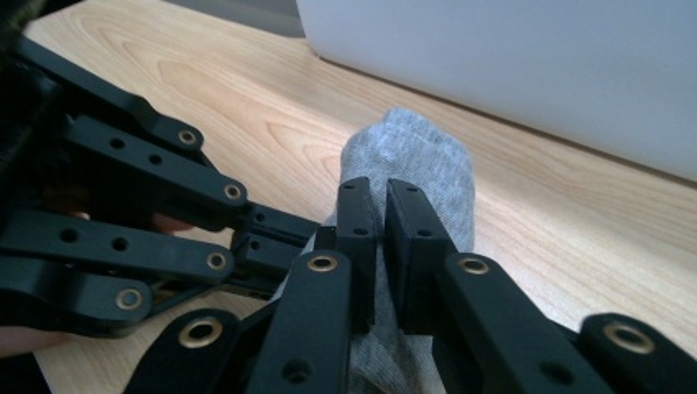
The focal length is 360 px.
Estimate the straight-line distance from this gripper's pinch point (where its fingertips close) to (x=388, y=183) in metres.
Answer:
0.023

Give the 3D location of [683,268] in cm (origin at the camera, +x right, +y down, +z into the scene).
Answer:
(12.0, 2.6, 12.7)

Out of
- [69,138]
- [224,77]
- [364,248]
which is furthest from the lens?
[224,77]

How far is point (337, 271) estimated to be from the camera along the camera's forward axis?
0.214ft

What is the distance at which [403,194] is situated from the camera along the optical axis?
0.085 meters

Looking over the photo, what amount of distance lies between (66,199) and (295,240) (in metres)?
0.070

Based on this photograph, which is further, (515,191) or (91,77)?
(515,191)

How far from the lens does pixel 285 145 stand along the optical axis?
7.52 inches

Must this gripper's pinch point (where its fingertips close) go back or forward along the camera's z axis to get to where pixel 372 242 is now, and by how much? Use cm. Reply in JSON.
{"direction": "back", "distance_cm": 4.0}

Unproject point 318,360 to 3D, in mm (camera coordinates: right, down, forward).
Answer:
(-4, 22, 48)

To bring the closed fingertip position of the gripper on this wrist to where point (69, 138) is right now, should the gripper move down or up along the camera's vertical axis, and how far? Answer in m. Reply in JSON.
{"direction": "up", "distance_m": 0.022}

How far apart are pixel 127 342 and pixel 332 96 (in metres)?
0.158

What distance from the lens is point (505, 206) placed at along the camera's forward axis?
0.151m

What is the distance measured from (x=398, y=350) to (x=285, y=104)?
0.554 ft

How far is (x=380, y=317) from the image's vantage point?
81 millimetres

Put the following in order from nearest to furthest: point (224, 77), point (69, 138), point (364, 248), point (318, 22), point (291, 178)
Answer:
point (364, 248) < point (69, 138) < point (291, 178) < point (318, 22) < point (224, 77)

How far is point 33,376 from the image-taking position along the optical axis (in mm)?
126

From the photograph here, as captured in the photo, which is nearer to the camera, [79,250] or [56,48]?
[79,250]

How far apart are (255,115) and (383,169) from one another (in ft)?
0.445

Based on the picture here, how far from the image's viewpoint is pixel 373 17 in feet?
0.605

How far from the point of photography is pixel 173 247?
98mm

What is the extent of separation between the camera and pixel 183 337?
0.055 metres

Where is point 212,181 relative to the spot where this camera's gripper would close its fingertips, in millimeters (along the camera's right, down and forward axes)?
(-52, -11, 1)

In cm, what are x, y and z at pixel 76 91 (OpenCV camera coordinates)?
(-7.7, -3.0, 10.1)

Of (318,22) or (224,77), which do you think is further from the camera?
(224,77)

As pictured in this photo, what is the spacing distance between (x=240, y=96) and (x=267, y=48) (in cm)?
5.8

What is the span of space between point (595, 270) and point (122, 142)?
0.163 m
